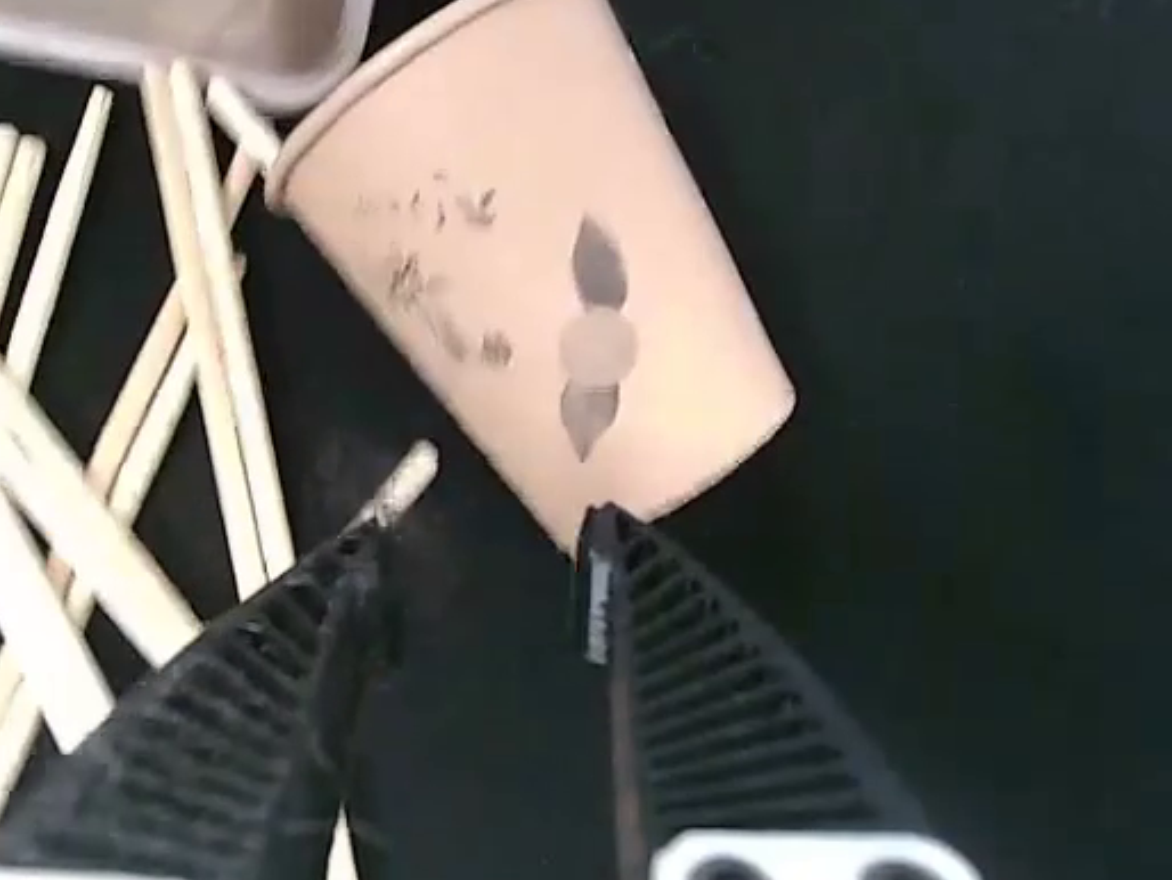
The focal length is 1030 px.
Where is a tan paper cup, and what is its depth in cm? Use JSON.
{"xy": [495, 188], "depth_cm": 16.5}
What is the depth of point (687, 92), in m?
0.241
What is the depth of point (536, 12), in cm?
16.5
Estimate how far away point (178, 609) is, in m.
0.212
